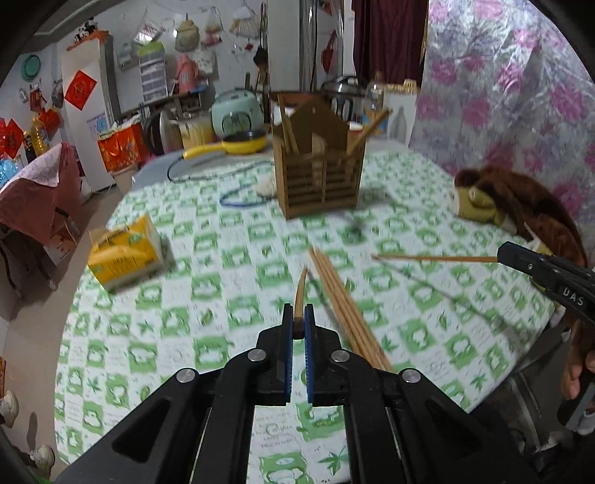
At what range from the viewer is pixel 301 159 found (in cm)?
33.2

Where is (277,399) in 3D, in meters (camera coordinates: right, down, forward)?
(-0.007, 0.047, 0.063)

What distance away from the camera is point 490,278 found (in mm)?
289

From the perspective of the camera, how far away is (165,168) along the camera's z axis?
2.065 ft

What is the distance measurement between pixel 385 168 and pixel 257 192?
1.180ft

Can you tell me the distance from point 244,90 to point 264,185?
657 mm

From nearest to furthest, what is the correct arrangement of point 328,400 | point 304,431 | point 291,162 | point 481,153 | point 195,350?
point 328,400 → point 304,431 → point 195,350 → point 291,162 → point 481,153

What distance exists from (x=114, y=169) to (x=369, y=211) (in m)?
2.026

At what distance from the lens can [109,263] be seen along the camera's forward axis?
251 millimetres

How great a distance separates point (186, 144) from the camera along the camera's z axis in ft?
2.759

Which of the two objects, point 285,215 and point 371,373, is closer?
point 371,373

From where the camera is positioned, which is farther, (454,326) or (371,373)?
(454,326)

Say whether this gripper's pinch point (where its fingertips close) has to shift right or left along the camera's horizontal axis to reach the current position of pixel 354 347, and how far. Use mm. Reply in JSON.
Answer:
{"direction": "right", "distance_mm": 62}

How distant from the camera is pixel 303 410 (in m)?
0.184

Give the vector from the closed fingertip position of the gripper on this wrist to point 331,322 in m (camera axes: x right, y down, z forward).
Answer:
(0.038, 0.046, 0.128)

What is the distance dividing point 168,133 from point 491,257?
3.877ft

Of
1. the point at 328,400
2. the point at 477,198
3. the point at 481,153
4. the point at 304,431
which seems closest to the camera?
the point at 328,400

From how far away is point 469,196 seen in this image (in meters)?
0.397

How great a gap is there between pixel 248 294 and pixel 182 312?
9.4 cm

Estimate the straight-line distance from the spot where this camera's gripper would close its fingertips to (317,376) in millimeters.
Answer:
63

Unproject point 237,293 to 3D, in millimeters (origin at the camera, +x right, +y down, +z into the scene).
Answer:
(-80, 51, 287)

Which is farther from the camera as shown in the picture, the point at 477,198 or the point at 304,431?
the point at 477,198

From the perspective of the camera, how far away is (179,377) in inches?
2.27

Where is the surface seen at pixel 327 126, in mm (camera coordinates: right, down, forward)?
(50, -224, 359)

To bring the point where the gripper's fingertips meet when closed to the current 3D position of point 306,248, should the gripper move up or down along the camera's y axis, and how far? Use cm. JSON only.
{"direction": "up", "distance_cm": 4.2}

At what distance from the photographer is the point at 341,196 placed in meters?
0.405

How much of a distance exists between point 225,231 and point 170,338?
0.201 meters
